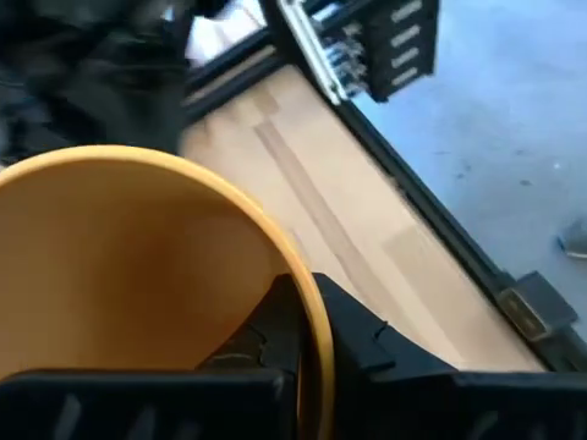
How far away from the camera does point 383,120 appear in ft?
4.63

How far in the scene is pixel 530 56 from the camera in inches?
53.66

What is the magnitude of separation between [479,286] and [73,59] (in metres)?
0.38

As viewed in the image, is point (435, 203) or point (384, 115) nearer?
point (435, 203)

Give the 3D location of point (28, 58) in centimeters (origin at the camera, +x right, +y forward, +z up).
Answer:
(-12.3, 17.5, 7.6)

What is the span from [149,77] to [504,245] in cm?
116.5

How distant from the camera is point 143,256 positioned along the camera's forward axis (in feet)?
0.41

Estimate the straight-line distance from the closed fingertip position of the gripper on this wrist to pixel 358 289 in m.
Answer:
0.31

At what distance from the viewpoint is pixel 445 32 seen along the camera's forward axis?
1.49 meters

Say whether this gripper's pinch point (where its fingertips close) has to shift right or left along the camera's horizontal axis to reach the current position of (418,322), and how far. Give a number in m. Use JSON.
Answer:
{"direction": "right", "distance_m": 0.117}

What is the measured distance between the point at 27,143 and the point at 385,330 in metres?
0.21

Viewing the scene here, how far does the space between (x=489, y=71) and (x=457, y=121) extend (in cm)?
22.3

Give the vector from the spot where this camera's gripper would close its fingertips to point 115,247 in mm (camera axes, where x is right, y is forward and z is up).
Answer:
(-58, 9, 12)

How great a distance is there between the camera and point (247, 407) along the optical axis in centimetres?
3.6

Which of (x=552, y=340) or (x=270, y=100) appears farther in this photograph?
(x=270, y=100)

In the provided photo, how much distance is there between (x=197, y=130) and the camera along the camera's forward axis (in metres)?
0.56

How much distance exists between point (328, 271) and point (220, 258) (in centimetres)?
30.5

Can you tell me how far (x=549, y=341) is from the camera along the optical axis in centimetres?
33.8

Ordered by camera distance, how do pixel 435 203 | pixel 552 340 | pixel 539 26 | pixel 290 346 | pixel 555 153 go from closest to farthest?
pixel 290 346, pixel 552 340, pixel 435 203, pixel 555 153, pixel 539 26

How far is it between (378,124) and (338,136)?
972mm

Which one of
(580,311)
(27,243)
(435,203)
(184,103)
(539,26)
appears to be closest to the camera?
(27,243)

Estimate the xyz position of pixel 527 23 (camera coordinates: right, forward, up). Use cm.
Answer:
(80.4, 141.7, 67.6)

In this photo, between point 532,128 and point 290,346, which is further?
point 532,128

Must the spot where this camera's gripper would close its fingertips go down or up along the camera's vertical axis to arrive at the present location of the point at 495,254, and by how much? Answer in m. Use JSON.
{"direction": "down", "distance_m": 0.077}

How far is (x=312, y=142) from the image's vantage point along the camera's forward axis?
0.50 meters

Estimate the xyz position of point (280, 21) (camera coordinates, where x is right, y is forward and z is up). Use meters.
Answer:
(-0.017, 0.502, 0.252)

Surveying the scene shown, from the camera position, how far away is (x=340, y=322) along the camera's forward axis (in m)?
0.08
